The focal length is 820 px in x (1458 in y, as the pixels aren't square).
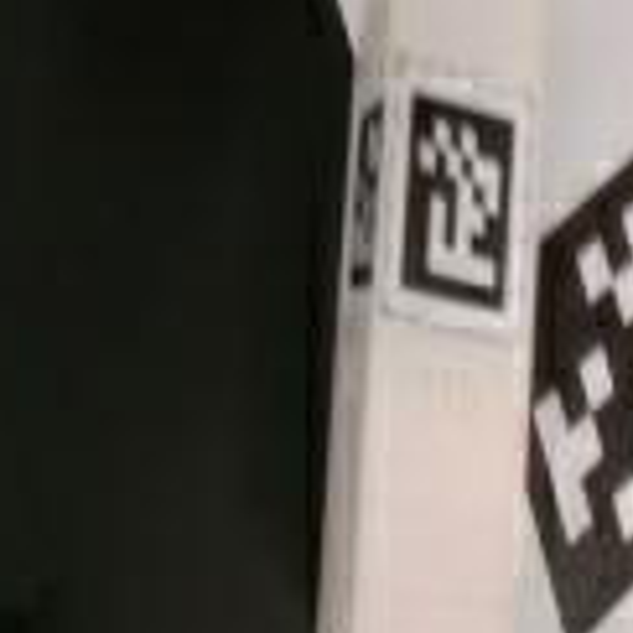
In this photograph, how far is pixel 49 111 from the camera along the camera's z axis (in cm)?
16.2

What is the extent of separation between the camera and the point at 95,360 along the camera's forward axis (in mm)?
163

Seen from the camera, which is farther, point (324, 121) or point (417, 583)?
point (324, 121)

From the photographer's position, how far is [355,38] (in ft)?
0.56

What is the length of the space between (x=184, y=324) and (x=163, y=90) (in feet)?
0.09

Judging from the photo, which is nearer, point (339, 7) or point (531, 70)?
point (531, 70)

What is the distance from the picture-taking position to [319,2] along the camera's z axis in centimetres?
17.0

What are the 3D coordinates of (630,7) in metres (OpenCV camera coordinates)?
(0.071, -0.039, 0.181)

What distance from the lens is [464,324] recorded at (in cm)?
14.4

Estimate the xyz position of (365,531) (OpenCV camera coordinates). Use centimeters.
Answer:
(0.8, 2.0, 14.0)

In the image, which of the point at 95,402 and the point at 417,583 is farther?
the point at 95,402

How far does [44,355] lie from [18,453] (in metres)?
0.01

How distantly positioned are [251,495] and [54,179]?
52mm

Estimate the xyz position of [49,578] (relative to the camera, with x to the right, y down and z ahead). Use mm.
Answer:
(-51, 28, 161)

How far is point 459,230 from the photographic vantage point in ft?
0.47

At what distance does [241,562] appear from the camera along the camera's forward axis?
167 millimetres

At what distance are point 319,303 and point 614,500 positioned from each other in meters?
0.07

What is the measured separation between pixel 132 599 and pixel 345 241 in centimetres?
5.8

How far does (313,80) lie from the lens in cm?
17.0

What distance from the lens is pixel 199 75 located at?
0.17 metres

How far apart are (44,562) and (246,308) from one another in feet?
0.15
